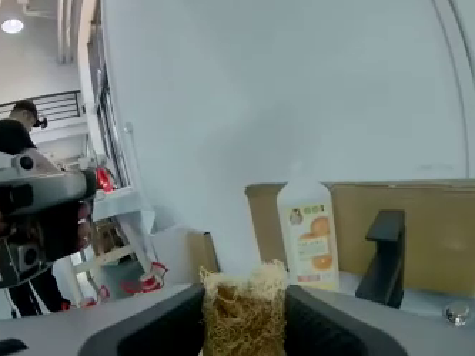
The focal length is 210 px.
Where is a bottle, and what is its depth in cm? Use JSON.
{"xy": [304, 202], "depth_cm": 36.1}
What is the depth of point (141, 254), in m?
1.116
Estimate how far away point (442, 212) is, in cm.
29.7
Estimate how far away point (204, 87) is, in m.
0.761
